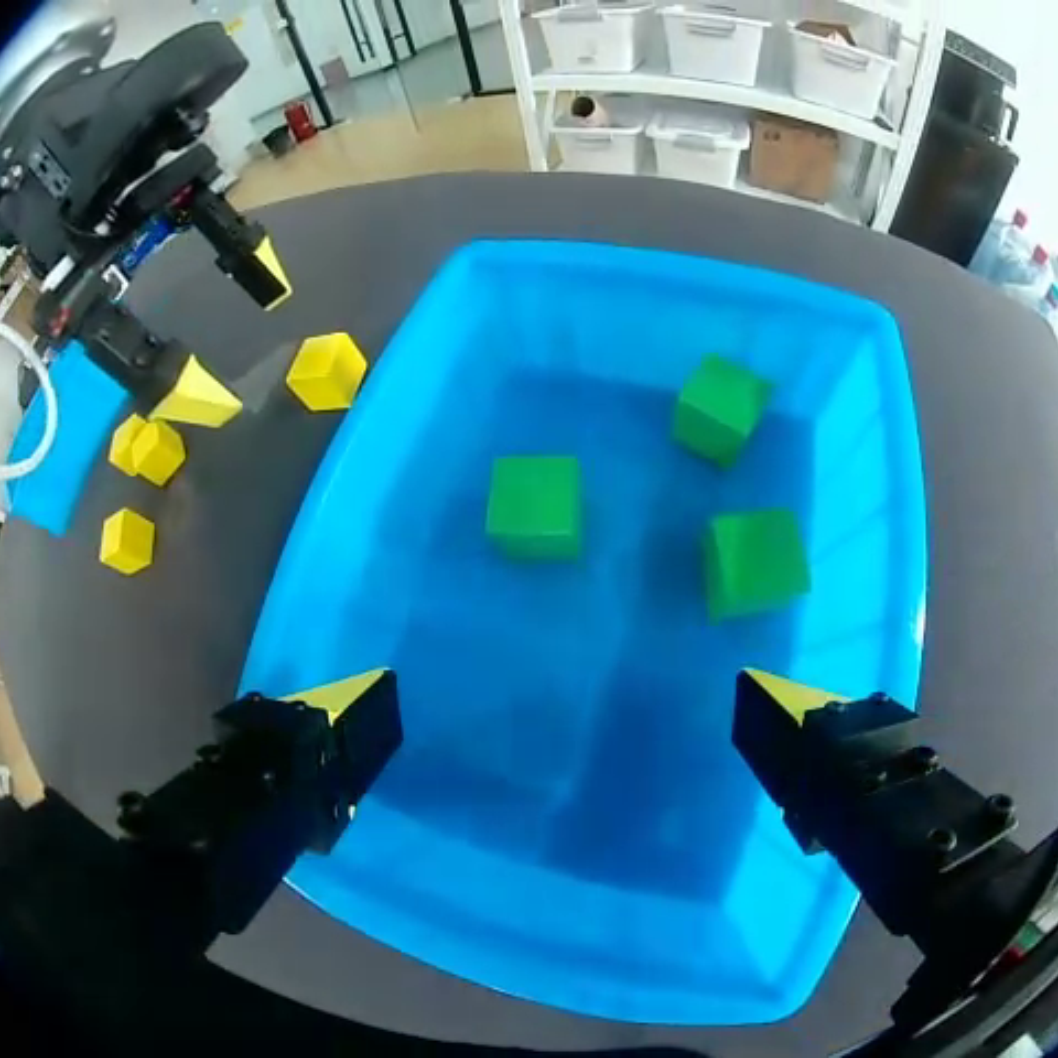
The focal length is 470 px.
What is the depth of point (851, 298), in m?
0.132
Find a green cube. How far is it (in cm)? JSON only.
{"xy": [536, 508], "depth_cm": 15.2}
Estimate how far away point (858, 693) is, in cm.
10.9
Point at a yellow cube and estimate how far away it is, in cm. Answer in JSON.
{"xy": [327, 373], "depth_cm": 20.1}
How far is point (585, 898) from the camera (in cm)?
12.7
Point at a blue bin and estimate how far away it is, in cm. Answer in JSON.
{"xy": [565, 843], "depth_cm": 13.7}
